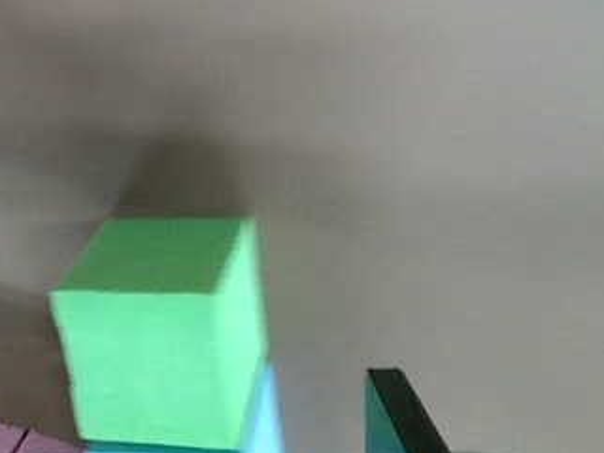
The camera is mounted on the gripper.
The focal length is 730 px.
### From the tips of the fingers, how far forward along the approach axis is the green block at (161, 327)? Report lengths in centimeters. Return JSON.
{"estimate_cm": 7.6}

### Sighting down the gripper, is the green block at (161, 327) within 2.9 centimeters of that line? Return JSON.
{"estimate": true}

